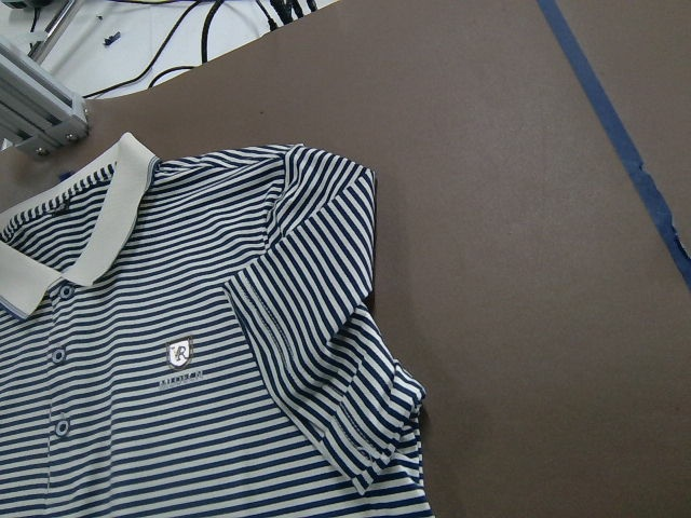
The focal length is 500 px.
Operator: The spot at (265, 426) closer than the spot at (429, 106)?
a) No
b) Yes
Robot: b) Yes
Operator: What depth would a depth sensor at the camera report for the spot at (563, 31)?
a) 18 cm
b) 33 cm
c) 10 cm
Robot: b) 33 cm
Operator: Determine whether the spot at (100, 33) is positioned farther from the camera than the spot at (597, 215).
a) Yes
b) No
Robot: a) Yes
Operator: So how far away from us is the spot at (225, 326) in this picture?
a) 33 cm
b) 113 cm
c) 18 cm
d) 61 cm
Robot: a) 33 cm
